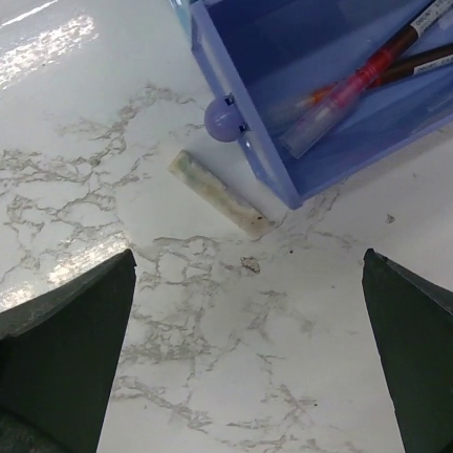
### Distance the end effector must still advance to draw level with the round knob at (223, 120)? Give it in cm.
5.5

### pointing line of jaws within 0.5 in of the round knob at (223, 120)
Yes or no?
No.

